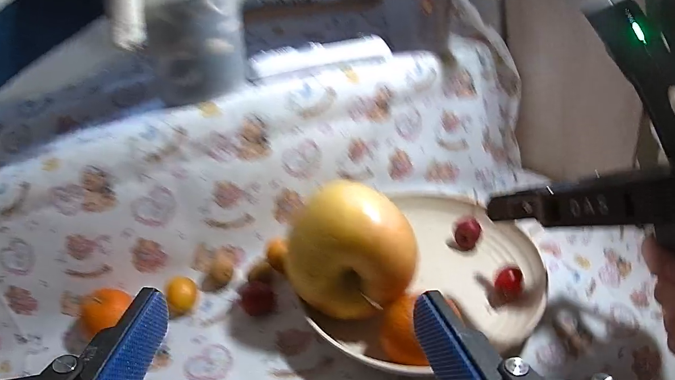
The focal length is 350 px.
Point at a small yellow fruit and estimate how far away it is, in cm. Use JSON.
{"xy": [182, 294], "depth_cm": 26.3}
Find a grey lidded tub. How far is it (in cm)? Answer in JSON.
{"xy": [193, 28], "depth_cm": 23.7}
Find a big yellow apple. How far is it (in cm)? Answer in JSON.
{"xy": [352, 250], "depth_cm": 19.7}
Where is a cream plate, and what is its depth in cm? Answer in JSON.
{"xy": [531, 267], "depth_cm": 21.9}
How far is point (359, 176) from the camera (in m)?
0.348
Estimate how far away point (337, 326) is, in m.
0.217
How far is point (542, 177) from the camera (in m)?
0.369
